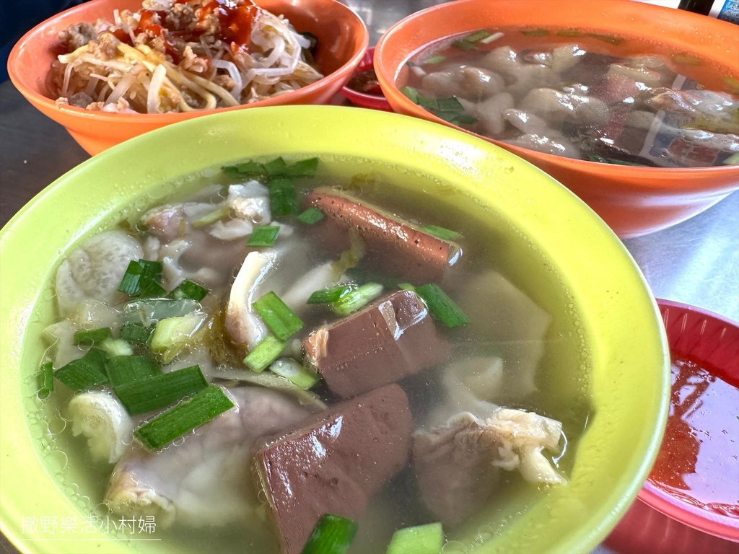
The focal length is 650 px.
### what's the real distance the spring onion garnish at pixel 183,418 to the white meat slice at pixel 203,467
Straight line: 1.2 centimeters.

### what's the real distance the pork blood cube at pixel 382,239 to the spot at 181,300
Straight line: 6.1 centimeters.

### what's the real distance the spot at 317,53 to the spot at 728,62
Straight line: 17.4 centimeters.

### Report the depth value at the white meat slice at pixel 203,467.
Close to 15.0 centimeters.

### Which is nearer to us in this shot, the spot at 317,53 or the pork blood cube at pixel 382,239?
The pork blood cube at pixel 382,239 is closer.

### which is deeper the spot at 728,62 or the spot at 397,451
Farther: the spot at 728,62

